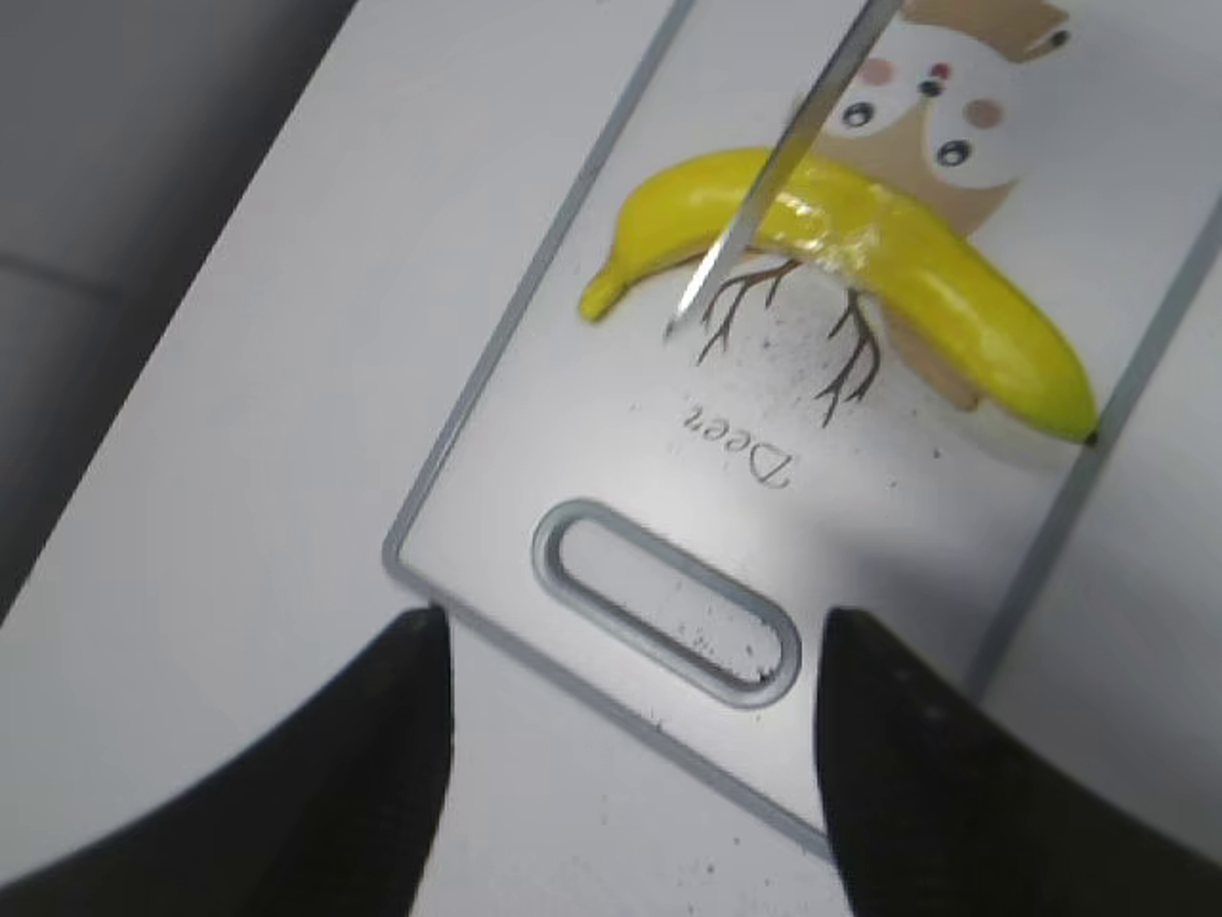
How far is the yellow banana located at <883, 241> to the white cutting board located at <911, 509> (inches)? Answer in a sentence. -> I'd say 3.7 inches.
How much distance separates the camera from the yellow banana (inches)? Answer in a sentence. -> It's about 12.3 inches away.
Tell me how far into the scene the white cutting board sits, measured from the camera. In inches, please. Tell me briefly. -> Around 13.1 inches.
